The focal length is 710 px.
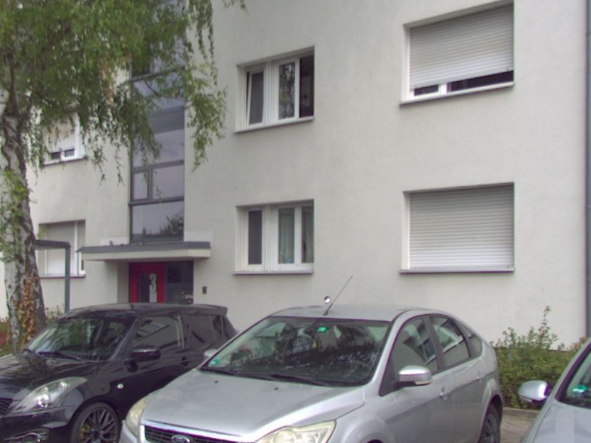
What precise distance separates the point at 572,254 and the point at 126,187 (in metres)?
9.02

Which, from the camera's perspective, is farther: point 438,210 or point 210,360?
point 438,210

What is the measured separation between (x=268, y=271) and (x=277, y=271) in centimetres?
18

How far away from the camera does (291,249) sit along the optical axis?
1397 centimetres

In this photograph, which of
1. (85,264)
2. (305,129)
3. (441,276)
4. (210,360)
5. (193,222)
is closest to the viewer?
(210,360)

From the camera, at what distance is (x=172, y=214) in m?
17.5

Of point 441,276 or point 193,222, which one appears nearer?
point 441,276

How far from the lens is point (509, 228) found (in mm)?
11724

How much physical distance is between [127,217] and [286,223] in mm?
3820

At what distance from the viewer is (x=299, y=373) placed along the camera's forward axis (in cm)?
503

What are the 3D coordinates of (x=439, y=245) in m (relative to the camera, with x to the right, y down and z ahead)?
(2.30, 0.41, 12.24)

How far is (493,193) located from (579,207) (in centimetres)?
130

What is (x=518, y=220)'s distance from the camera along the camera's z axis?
1138cm

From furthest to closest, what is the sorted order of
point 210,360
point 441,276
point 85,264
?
point 85,264 → point 441,276 → point 210,360

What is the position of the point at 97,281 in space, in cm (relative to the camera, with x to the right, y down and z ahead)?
(-454, 132, 1579)

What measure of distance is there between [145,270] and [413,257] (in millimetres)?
6212

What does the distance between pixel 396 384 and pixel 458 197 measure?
754cm

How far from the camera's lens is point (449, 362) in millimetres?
6025

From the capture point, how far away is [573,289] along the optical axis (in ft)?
35.8

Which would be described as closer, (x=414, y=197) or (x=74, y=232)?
(x=414, y=197)

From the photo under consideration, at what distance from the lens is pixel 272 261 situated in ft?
45.3

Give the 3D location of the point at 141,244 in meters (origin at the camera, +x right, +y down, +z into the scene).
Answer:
(-3.18, 0.46, 14.37)

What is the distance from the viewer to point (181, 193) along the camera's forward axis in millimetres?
17803
